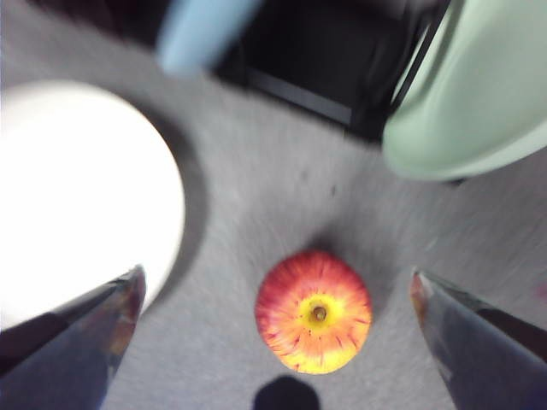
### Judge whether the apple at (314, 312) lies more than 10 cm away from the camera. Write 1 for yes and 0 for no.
1

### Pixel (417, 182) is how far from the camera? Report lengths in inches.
The depth of pixel (417, 182) is 11.4 in.

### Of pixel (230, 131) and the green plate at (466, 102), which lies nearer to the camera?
Comparing pixel (230, 131) and the green plate at (466, 102), the smaller distance from the camera belongs to the green plate at (466, 102).

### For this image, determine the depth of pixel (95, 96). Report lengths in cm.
In this image, the depth of pixel (95, 96) is roughly 29.6 cm.

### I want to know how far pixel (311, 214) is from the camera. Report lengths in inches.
The distance from the camera to pixel (311, 214) is 11.4 in.

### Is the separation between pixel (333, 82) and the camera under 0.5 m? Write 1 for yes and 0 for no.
1

